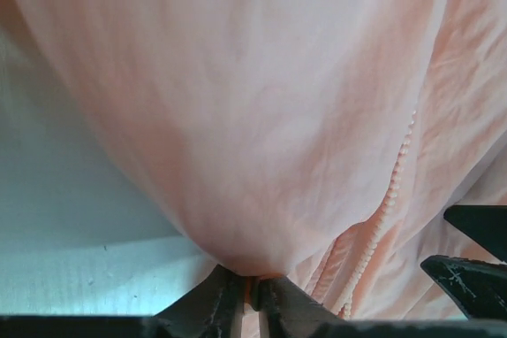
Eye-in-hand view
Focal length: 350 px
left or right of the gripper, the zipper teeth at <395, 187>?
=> My answer: right.
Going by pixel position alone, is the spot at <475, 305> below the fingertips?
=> Yes.
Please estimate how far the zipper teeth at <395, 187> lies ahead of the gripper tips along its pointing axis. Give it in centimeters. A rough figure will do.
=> The zipper teeth at <395, 187>: 5 cm.
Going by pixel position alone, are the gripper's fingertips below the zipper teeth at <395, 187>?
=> Yes.
